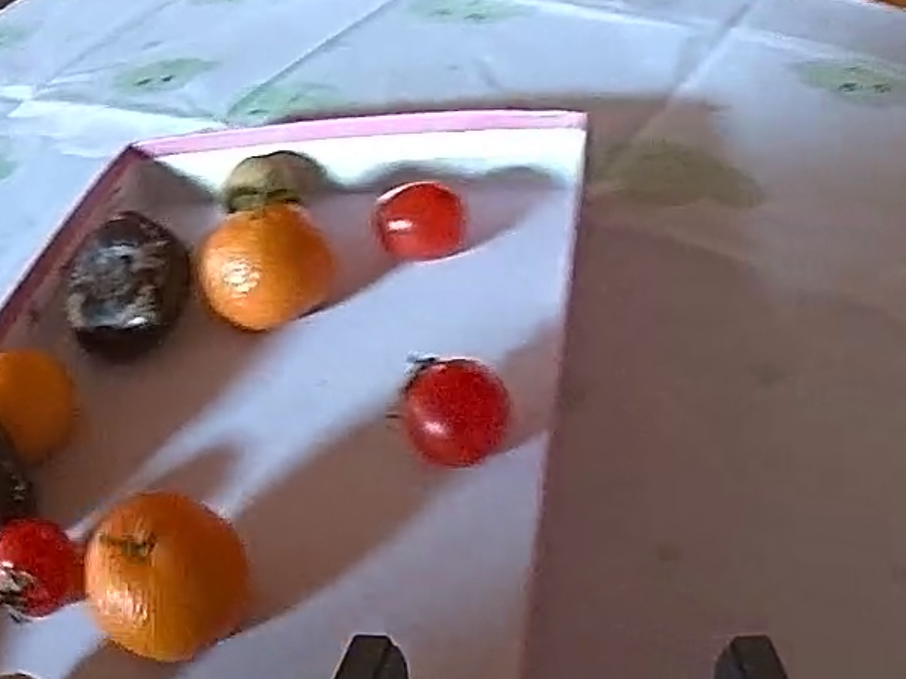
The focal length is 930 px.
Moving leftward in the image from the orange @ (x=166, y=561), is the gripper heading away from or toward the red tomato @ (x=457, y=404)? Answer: away from
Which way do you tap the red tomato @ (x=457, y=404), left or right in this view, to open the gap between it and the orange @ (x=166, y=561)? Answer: right
